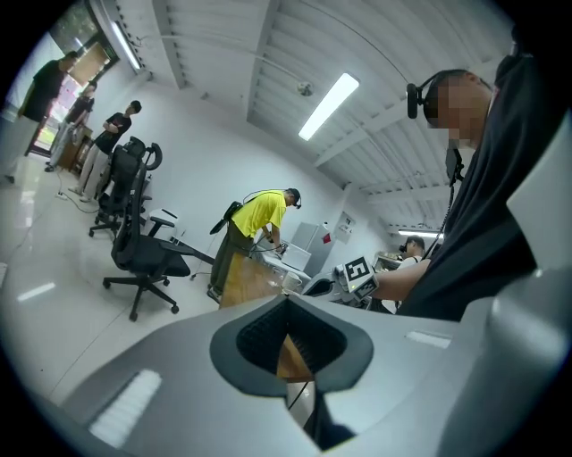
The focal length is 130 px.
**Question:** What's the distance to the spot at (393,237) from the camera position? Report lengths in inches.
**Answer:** The depth is 137.2 inches.

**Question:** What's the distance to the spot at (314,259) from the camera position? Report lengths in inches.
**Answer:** The depth is 83.5 inches.

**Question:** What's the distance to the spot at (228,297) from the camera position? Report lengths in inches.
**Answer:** The depth is 17.3 inches.

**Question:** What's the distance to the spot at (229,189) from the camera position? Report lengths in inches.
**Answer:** The depth is 86.0 inches.

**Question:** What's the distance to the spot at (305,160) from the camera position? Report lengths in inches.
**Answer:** The depth is 100.9 inches.

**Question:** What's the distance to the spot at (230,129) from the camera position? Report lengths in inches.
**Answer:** The depth is 82.4 inches.

